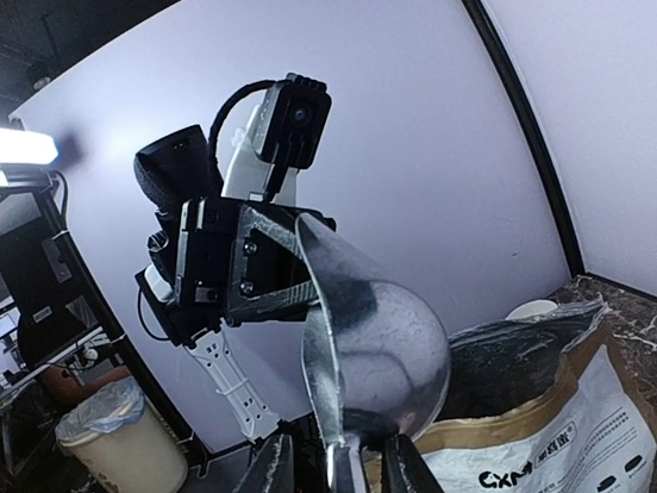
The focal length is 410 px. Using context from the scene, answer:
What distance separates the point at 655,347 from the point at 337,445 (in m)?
0.699

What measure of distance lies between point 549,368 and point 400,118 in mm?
648

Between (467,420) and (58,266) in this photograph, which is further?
(58,266)

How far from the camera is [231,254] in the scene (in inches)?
8.79

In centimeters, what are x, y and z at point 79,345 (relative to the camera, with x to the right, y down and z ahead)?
(-60.6, 24.1, 84.6)

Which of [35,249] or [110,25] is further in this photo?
[110,25]

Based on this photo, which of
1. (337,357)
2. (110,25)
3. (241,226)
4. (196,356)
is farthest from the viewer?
(110,25)

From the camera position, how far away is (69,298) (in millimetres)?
873

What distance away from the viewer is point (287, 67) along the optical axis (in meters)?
0.747

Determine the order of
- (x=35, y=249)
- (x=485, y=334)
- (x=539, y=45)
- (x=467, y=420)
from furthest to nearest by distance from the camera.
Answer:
1. (x=35, y=249)
2. (x=539, y=45)
3. (x=485, y=334)
4. (x=467, y=420)

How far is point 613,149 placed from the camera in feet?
2.002

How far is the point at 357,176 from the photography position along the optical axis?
2.622 feet

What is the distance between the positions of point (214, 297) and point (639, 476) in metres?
0.360

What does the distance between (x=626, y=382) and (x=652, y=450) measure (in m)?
0.067

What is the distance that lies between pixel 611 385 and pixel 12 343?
4.478 metres

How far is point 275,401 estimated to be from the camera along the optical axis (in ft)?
2.827

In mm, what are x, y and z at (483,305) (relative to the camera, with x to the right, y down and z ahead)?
(354, 135, 881)

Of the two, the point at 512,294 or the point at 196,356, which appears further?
the point at 512,294

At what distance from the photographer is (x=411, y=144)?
802 mm

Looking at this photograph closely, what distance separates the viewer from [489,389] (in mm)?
256

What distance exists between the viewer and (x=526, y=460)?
0.222 m

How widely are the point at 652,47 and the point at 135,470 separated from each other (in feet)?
3.957

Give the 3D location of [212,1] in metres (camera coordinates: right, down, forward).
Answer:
(-0.236, -0.492, 0.701)
